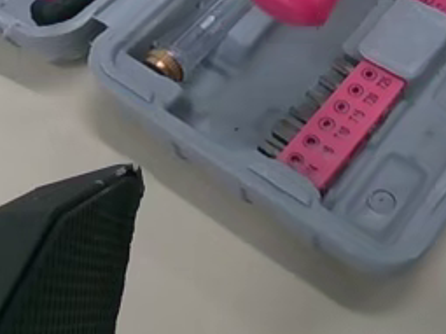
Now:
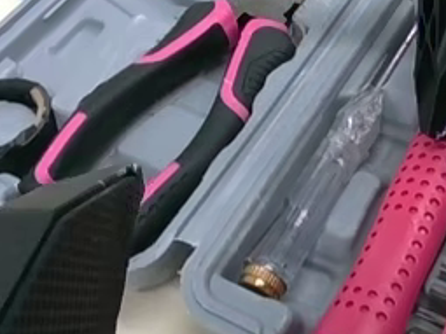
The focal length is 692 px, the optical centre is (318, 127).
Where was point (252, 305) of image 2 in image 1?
[149, 79]
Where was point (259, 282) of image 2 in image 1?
[160, 64]
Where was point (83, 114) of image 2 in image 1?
out of view
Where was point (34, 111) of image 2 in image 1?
out of view
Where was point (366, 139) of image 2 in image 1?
out of view
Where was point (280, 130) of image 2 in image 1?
out of view
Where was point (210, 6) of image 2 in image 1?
out of view
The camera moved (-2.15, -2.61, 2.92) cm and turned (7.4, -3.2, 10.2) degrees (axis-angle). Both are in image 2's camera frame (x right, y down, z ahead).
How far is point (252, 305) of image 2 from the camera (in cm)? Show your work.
Same point in image 1: (149, 79)
Lens distortion: small
Without the rotation = (149, 79) rotated by (-7.4, 3.2, -10.2) degrees = (191, 195)
Disparity in y = 195 - 305 = -110 px
Pixels from centre = 195 - 127 = 68 px
Depth = (focal length × move down - pixels from centre × move ahead) / disparity = (692 × (-2.61) - 68 × 2.92) / (-110) = (-1806.12 - 198.56) / (-110) = -2004.68 / (-110) = 18.2 cm
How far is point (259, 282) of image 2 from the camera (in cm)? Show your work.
Same point in image 1: (160, 64)
Lens distortion: small
Without the rotation = (160, 64) rotated by (-7.4, 3.2, -10.2) degrees = (200, 179)
Disparity in y = 179 - 282 = -103 px
Pixels from centre = 179 - 127 = 52 px
Depth = (focal length × move down - pixels from centre × move ahead) / disparity = (692 × (-2.61) - 52 × 2.92) / (-103) = (-1806.12 - 151.84) / (-103) = -1957.96 / (-103) = 19.0 cm
